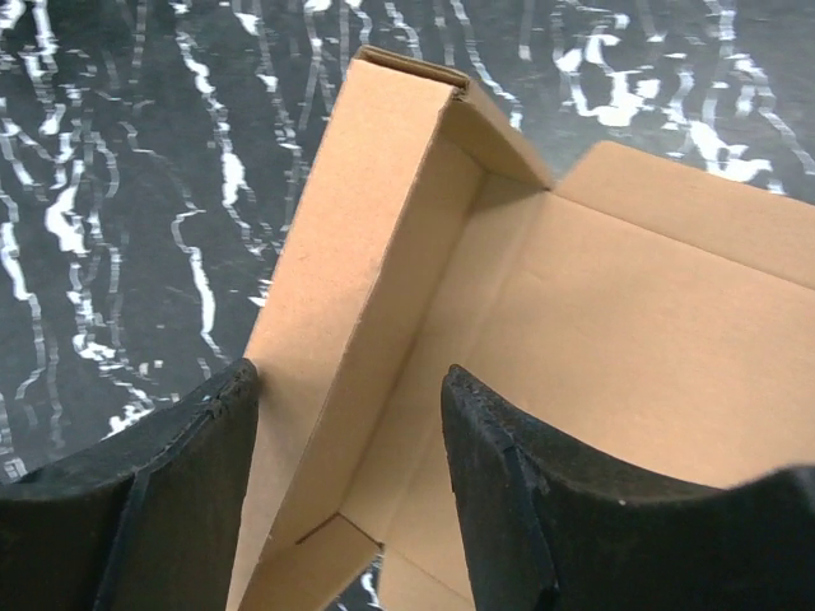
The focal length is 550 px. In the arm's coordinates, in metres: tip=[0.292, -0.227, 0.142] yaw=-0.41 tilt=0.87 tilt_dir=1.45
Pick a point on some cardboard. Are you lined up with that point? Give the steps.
Cardboard: pixel (665, 302)
Spot straight below the gripper: (348, 376)
Gap right in the picture ≈ 0.097 m
Gap up in the picture ≈ 0.017 m
Picture right, in the arm's axes = (cos(yaw), sin(yaw)) = (cos(-0.41), sin(-0.41)) = (0.917, -0.399)
Picture up, in the arm's axes = (-sin(yaw), cos(yaw)) = (0.399, 0.917)
Move = gap right × picture right + gap up × picture up = 0.097 × (0.917, -0.399) + 0.017 × (0.399, 0.917) = (0.096, -0.023) m
Target = tip + move = (0.292, -0.227) + (0.096, -0.023) = (0.388, -0.250) m
Length of the move = √(0.096² + (-0.023)²) = 0.099 m
Lined up (within 0.02 m)? 0.099 ≥ 0.02, so no
